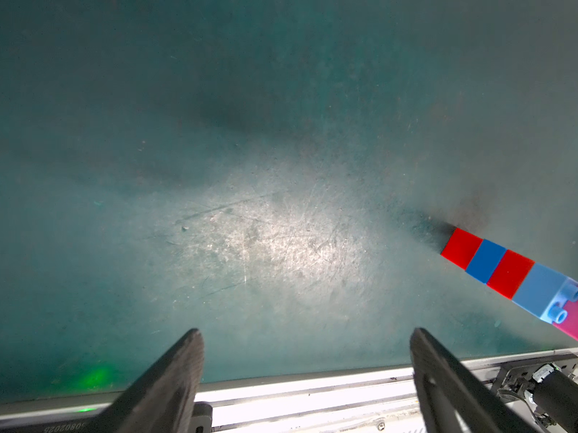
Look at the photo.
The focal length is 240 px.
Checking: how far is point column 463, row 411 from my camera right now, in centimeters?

Approx. 6.4 cm

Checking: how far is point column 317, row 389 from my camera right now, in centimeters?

Approx. 24.8 cm

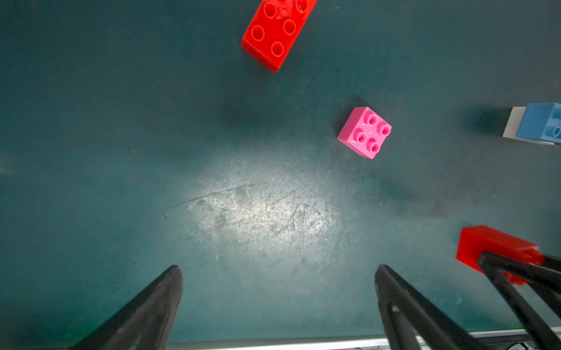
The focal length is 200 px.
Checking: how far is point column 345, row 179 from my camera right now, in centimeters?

Approx. 19.3 cm

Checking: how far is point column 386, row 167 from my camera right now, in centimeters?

Approx. 19.9 cm

